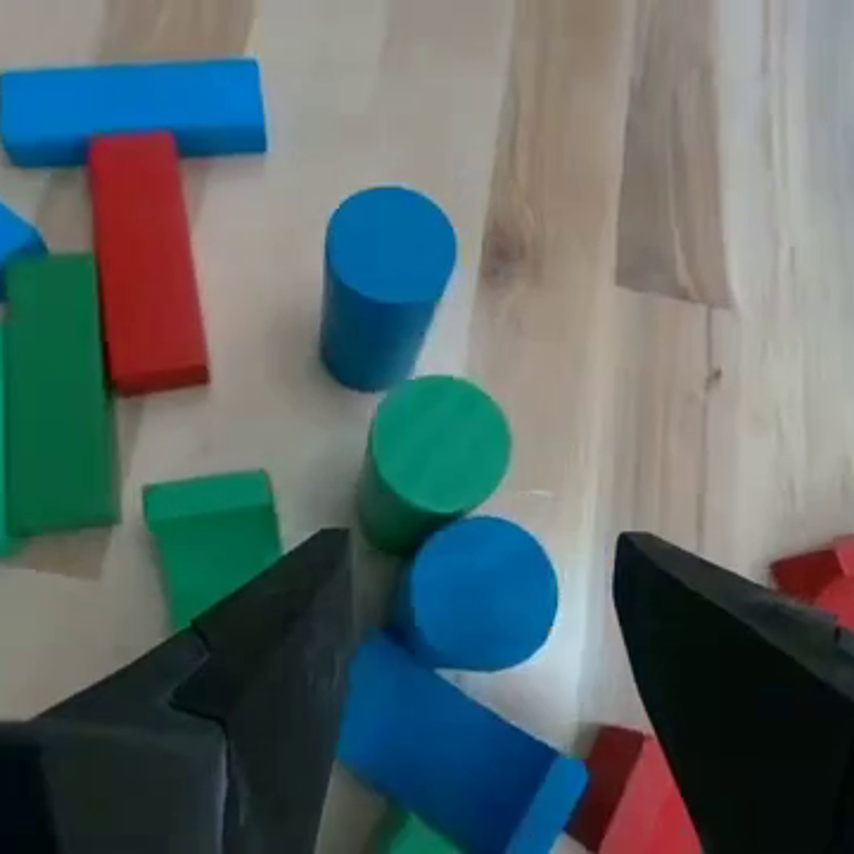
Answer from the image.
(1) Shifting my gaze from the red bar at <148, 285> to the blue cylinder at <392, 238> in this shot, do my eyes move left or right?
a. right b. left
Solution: a.
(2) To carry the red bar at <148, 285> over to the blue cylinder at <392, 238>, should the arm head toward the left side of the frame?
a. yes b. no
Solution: b.
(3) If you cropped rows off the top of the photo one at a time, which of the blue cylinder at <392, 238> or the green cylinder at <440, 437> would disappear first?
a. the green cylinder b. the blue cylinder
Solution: b.
